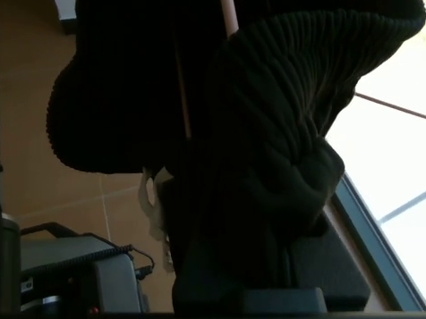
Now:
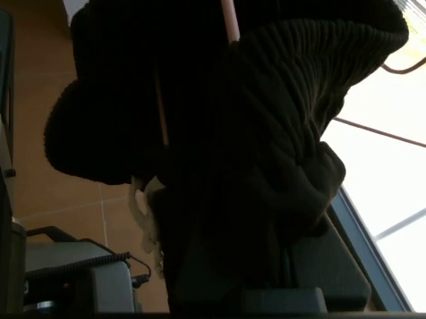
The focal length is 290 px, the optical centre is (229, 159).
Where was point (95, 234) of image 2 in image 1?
[97, 228]
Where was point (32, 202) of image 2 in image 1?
[33, 199]
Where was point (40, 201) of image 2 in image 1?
[41, 198]
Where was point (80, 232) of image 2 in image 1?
[82, 227]
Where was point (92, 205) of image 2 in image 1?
[93, 199]
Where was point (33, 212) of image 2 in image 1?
[34, 209]
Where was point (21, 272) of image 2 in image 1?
[16, 270]
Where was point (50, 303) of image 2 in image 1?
[56, 298]
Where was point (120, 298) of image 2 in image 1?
[124, 291]
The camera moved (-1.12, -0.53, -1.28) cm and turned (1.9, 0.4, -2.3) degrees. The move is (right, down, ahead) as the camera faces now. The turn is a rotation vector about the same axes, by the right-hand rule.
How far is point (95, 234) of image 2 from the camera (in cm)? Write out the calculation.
Same point in image 1: (97, 228)
Lens distortion: small
With the camera's turn undone = (97, 228) rotated by (-1.9, -0.4, 2.3) degrees = (91, 233)
Disparity in x = 91 - 95 = -4 px, too small to triangulate
Depth by eye ≈ 124.3 cm
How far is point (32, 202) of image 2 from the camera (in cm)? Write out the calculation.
Same point in image 1: (33, 199)
Lens distortion: small
With the camera's turn undone = (33, 199) rotated by (-1.9, -0.4, 2.3) degrees = (27, 201)
Disparity in x = 27 - 32 = -5 px, too small to triangulate
Depth by eye ≈ 127.6 cm
